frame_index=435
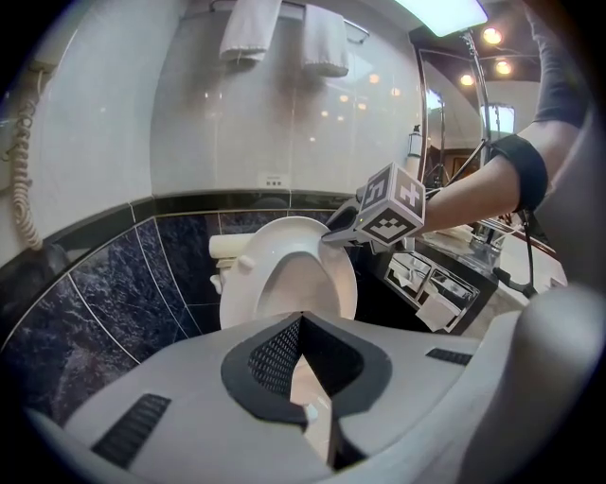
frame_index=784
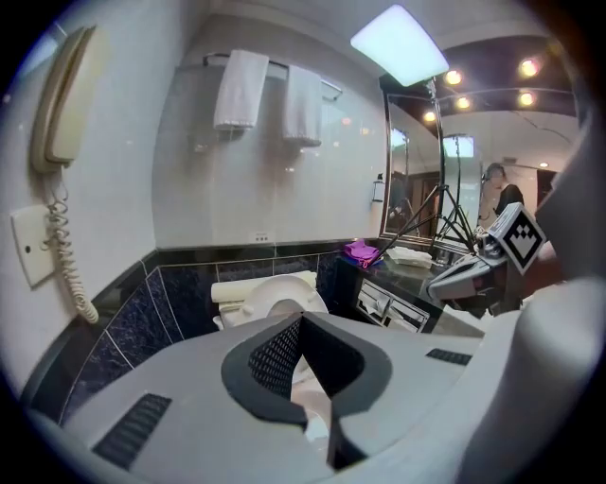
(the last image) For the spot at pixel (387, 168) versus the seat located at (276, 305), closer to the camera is the seat located at (276, 305).
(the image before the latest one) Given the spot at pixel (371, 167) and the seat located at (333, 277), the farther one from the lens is the spot at pixel (371, 167).
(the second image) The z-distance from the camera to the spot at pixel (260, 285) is 15 inches.
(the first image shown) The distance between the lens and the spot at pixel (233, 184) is 16 inches.
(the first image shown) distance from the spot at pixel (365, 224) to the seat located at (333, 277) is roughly 7 inches
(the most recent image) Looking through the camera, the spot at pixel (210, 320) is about 21 inches away.
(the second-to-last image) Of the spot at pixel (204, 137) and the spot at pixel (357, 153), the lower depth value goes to the spot at pixel (204, 137).
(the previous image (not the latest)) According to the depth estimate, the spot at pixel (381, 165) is 21 inches from the camera.
